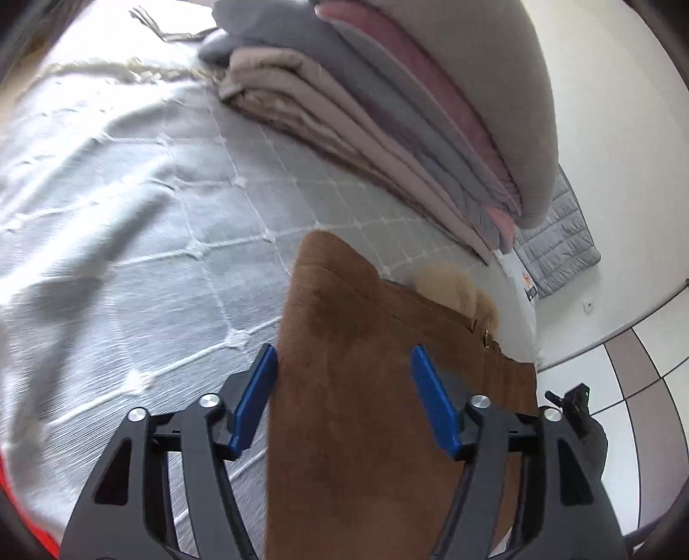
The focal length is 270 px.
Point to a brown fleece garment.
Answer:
(366, 388)

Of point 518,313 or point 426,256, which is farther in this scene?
point 518,313

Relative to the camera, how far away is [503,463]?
0.153 feet

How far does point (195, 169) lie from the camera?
0.219m

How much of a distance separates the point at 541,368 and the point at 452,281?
2183mm

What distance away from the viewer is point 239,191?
24.6 centimetres

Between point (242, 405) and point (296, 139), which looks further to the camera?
point (296, 139)

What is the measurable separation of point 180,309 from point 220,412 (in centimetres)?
11.0

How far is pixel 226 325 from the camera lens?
0.566ft

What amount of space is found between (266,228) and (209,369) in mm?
147

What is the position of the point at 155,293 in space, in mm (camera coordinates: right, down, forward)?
(-124, 8, 143)

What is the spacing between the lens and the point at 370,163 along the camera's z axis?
0.413m

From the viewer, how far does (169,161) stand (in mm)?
198

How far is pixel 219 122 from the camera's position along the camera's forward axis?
280 mm

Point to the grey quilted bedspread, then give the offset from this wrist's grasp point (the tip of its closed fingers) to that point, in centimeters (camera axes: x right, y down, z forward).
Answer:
[129, 216], offset (-15.4, -8.2, 1.1)

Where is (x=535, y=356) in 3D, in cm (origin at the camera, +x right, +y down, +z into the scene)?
(84.0, 33.1, 89.9)

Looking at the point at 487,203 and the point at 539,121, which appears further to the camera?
the point at 487,203

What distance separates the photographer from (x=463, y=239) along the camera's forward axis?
639 millimetres

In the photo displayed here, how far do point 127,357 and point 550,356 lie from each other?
2437mm
